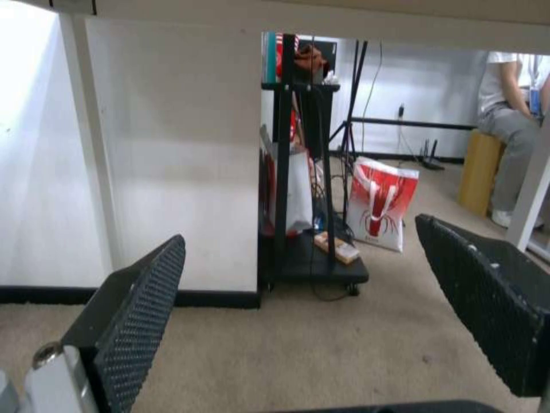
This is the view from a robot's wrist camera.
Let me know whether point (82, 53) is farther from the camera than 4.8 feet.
Nope
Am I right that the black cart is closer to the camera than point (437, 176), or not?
Yep
